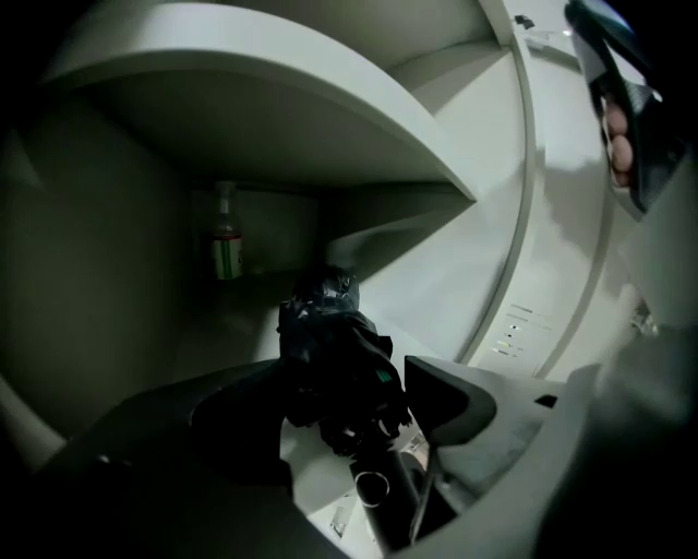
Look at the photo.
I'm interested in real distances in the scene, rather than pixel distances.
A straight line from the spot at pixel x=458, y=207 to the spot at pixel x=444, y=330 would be 148 mm long.
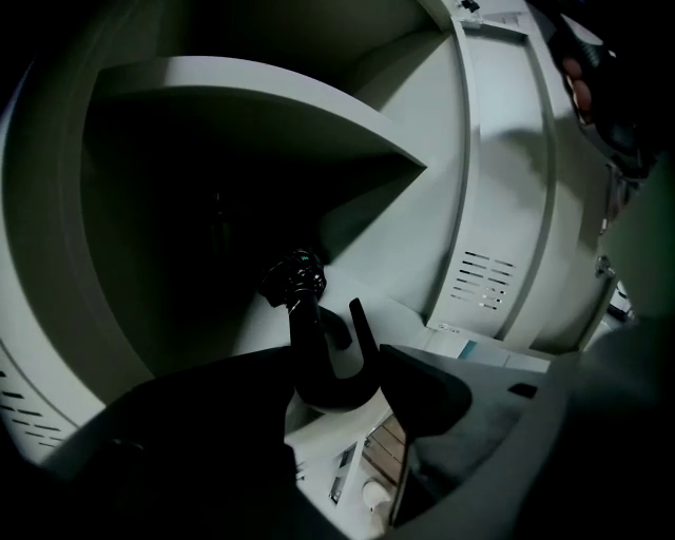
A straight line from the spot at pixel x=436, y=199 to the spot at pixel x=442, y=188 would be 16 mm long.
